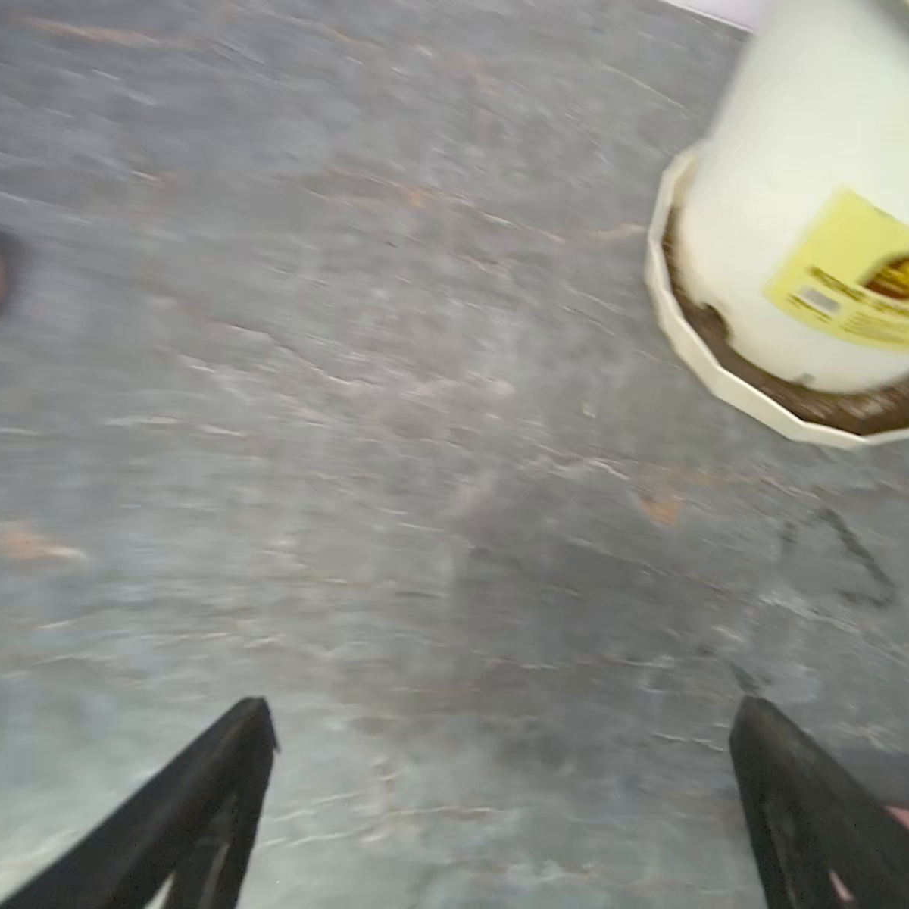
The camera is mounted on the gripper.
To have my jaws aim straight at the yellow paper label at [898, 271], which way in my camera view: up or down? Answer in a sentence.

That's a move up.

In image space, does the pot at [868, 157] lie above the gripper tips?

Yes.

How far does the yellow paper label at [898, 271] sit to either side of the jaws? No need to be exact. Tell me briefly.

12 centimeters to the right, more or less.

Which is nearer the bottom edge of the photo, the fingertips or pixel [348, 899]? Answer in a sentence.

Pixel [348, 899] is nearer the bottom of the photo than the fingertips.

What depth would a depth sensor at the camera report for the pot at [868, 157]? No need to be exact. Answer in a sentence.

It's 14 centimeters away.

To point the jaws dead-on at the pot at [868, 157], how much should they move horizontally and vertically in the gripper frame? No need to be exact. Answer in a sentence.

It's 10 centimeters to the right and 9 centimeters up in the gripper's frame.

